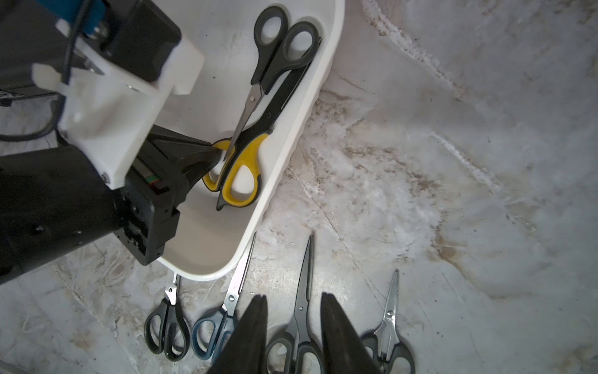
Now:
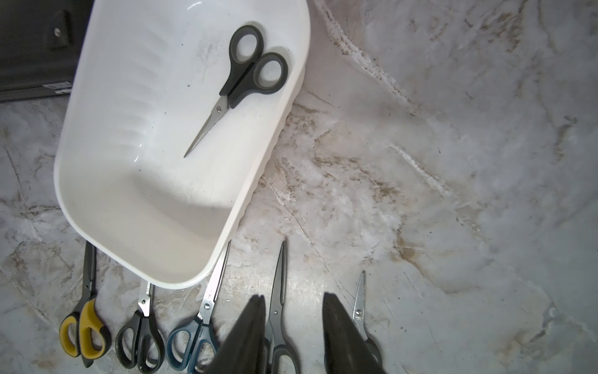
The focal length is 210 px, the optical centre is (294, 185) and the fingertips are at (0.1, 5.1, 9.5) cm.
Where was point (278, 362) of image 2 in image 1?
[302, 359]
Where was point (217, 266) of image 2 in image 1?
[243, 258]
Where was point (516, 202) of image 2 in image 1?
[582, 199]
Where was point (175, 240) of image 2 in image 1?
[201, 231]
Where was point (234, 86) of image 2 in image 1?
[264, 71]
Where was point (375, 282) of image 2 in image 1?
[410, 283]
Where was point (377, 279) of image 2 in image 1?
[412, 279]
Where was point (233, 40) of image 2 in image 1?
[257, 25]
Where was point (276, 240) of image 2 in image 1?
[303, 234]
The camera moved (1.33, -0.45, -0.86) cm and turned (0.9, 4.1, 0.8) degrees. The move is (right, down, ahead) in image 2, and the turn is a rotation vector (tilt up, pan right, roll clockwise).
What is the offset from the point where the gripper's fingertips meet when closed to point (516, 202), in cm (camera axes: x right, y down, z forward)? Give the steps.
Same point in image 1: (582, 199)
Lens distortion: small
Without the rotation = (582, 199) rotated by (-0.9, -4.1, -0.8) degrees = (543, 197)
Shift in x = 543 - 516 = 27 px
Pixels from centre = 543 - 294 = 249 px
Depth = (focal length * move right - pixels from centre * move ahead) / shift = (210 * 1.33 - 249 * (-0.86)) / 27 = (279.3 - (-214.14)) / 27 = 493.44 / 27 = 18.3 cm
Right of the camera = (x - centre x) * depth / focal length = (516 - 294) * 18.3 / 210 = 19.3 cm
Down from the camera = (y - centre y) * depth / focal length = (202 - 185) * 18.3 / 210 = 1.5 cm
From the fingertips = (right, down, depth) - fingertips = (19.3, 1.5, 18.3) - (0.1, 5.1, 9.5) = (19.2, -3.6, 8.8) cm
Between the fingers? no
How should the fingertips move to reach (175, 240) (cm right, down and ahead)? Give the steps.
Same point in image 1: (201, 231)
Lens distortion: small
Without the rotation = (201, 231) rotated by (-0.9, -4.1, -0.8) degrees = (183, 238)
Shift in x = 183 - 175 = 8 px, too small to triangulate
Depth by eye ~ 23.5 cm
Right of the camera ~ -13.4 cm
Down from the camera ~ 5.7 cm
From the fingertips = (right, down, depth) - fingertips = (-13.4, 5.7, 23.5) - (0.1, 5.1, 9.5) = (-13.5, 0.6, 14.0) cm
Between the fingers? no
